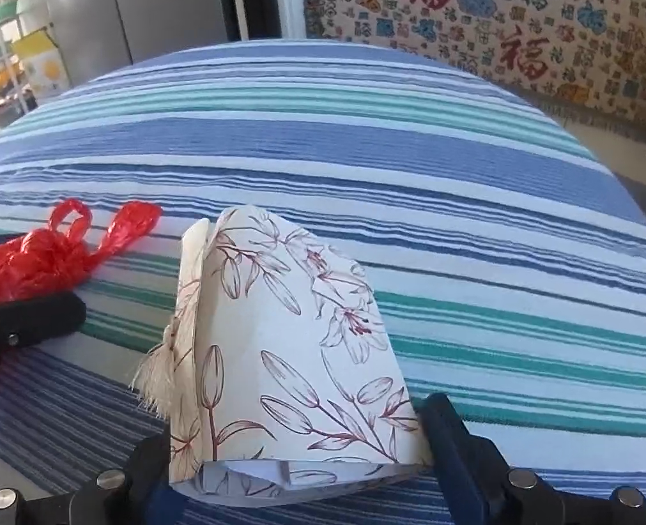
- Under 6 centimetres from the camera, pixel (602, 326)? (Y/N)
- N
- distance camera pixel (75, 364)
(Unit: centimetres)
- roughly 12.6 centimetres
- What depth does the camera see pixel (44, 446) at? (Unit: centimetres)
- roughly 10.2 centimetres
- Of pixel (501, 209) and pixel (207, 264), which has the smaller depth?
- pixel (207, 264)
- Given 20 centimetres, is pixel (364, 359) nearer the camera than that? (Y/N)
- Y
- How far does pixel (284, 255) lie from the point of view of this shot? (Unit: centimetres)
- roughly 10.8 centimetres
